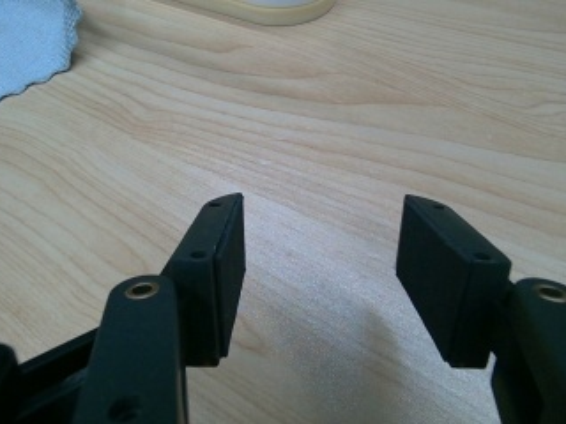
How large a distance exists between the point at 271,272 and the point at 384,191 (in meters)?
0.054

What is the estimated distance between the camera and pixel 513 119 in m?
0.167

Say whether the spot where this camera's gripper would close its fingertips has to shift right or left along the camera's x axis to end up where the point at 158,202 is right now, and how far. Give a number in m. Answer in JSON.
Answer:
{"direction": "left", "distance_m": 0.060}

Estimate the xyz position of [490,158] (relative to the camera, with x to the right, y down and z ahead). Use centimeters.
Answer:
(8.5, -2.2, 15.5)

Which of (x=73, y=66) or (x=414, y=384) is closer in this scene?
(x=414, y=384)

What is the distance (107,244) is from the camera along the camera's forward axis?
0.142 m

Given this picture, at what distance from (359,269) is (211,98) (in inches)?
4.40

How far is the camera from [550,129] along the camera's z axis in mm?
162

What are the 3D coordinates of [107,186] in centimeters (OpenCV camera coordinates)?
(-7.2, -1.0, 15.8)

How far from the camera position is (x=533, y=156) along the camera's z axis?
0.504 ft

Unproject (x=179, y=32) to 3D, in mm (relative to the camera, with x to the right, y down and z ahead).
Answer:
(-60, -104, 223)

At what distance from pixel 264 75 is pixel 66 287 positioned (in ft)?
0.429

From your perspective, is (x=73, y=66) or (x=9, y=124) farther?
(x=73, y=66)

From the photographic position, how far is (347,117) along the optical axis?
6.83 inches

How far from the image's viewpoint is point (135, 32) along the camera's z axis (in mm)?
227

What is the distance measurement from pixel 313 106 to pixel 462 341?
0.129 m

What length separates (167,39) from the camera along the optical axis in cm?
22.0

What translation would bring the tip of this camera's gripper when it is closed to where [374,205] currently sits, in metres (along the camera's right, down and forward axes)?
(0.023, -0.009, 0.032)

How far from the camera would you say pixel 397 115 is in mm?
172

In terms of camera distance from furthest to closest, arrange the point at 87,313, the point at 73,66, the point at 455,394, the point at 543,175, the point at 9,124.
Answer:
the point at 73,66, the point at 9,124, the point at 543,175, the point at 87,313, the point at 455,394

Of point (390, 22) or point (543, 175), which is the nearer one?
point (543, 175)

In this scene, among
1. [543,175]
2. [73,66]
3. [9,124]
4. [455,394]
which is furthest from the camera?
[73,66]

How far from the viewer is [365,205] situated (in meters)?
0.145

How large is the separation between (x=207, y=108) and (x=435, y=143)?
10.4 cm

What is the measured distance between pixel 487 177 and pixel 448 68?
0.072 m

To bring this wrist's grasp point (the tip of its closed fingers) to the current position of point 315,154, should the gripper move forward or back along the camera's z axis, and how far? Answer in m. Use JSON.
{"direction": "forward", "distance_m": 0.049}

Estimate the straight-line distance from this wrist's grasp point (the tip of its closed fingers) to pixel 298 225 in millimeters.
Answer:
30
